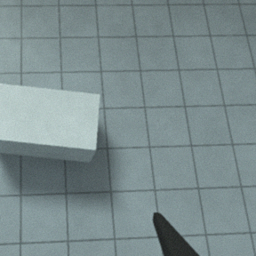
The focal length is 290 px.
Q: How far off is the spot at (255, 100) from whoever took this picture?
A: ~288 mm
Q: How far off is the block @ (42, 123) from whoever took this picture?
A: ~192 mm
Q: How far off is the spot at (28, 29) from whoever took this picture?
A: ~259 mm
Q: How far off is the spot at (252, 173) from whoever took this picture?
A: ~263 mm
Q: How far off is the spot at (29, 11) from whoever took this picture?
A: ~265 mm
